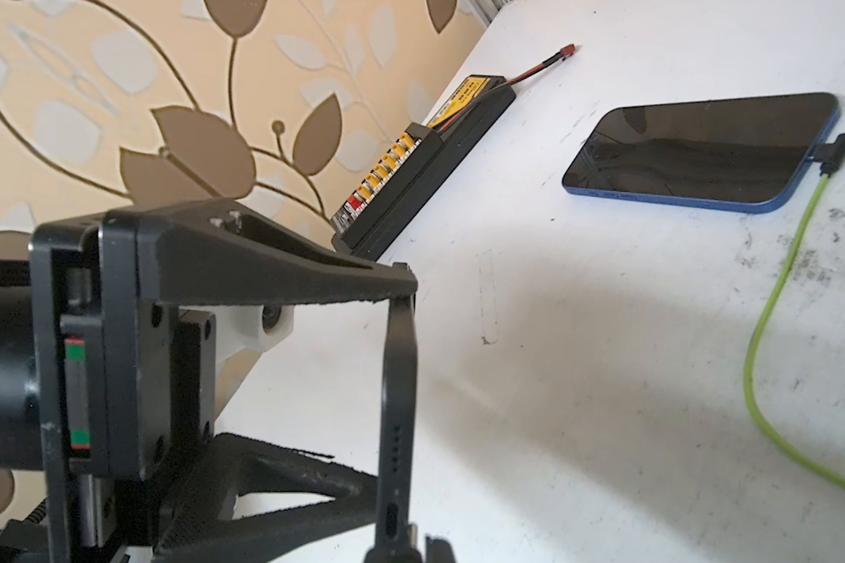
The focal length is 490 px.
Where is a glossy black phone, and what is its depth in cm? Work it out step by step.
Position in the image: (719, 152)
Opposite edges: (568, 168), (813, 150)
Apparent span = √((813 − 568)² + (168 − 150)²) = 246 px
Real span ≈ 14.6 cm
Distance from the camera = focal length × real span / apparent span = 490 × 14.6 / 246 = 29.1 cm
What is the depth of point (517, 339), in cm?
32.1
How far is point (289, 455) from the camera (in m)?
0.21
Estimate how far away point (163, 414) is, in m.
0.16
